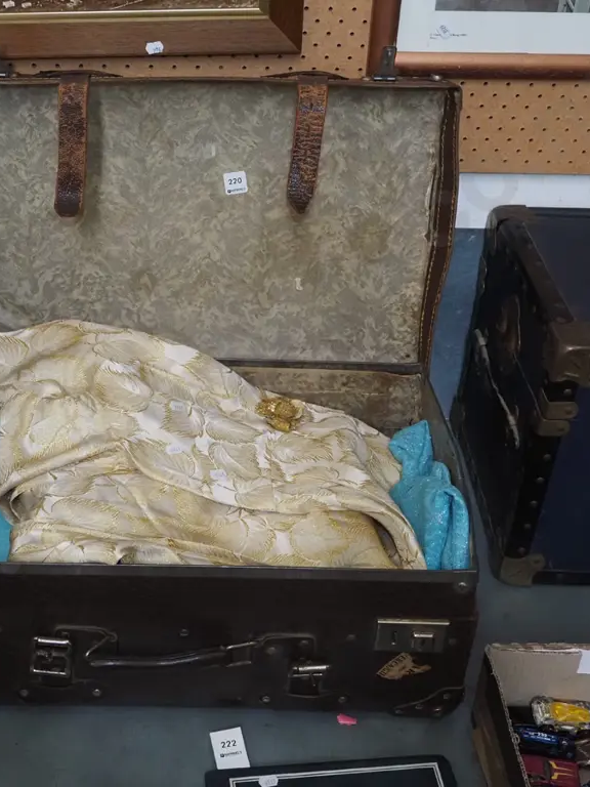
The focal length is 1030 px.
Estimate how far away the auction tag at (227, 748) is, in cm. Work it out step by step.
Endpoints: (225, 729), (233, 768)
True span ≈ 4.2 cm
Span in the image = sqrt((233 - 225)^2 + (768 - 729)^2) = 40 px
Depth = focal length * true span / span in the image = 1030 * 4.2 / 40 = 108.2 cm
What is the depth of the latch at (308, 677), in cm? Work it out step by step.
Endpoints: (287, 676), (326, 676)
True span ≈ 3.8 cm
Span in the image = 326 - 287 = 39 px
Depth = focal length * true span / span in the image = 1030 * 3.8 / 39 = 100.4 cm
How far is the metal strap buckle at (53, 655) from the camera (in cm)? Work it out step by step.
Endpoints: (50, 636), (50, 678)
True span ≈ 4.1 cm
Span in the image = 678 - 636 = 42 px
Depth = focal length * true span / span in the image = 1030 * 4.1 / 42 = 100.5 cm
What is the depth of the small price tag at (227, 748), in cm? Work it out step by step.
Endpoints: (225, 729), (233, 768)
True span ≈ 4.2 cm
Span in the image = sqrt((233 - 225)^2 + (768 - 729)^2) = 40 px
Depth = focal length * true span / span in the image = 1030 * 4.2 / 40 = 108.2 cm
